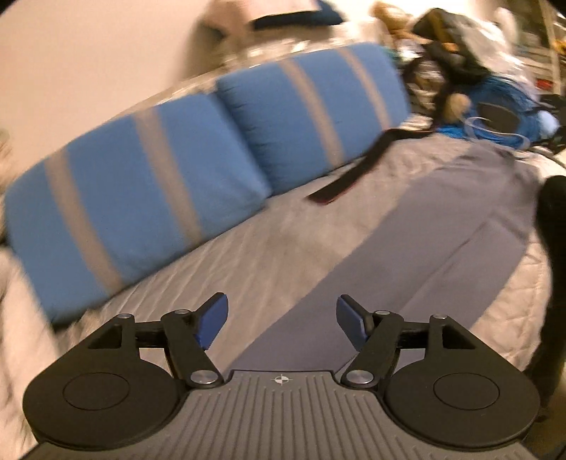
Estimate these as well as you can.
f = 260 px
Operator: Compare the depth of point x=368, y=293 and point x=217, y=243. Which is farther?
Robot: point x=217, y=243
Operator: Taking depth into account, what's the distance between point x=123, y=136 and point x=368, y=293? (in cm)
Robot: 54.0
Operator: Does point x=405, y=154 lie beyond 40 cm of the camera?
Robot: Yes
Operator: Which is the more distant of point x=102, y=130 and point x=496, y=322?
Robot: point x=102, y=130
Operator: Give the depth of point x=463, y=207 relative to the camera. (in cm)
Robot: 40.4
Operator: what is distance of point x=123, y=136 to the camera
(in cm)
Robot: 44.9
